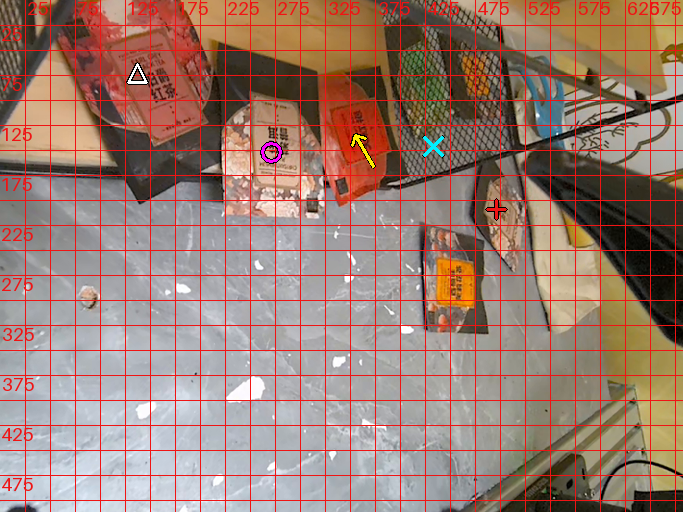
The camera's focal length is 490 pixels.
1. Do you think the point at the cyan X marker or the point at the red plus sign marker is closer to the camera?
the point at the cyan X marker
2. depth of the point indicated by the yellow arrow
34.1 centimeters
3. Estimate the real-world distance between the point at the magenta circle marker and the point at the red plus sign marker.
30.5 centimeters
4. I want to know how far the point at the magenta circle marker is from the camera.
28.2 centimeters
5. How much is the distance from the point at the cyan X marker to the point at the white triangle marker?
28.3 centimeters
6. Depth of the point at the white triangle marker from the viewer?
22.2 centimeters
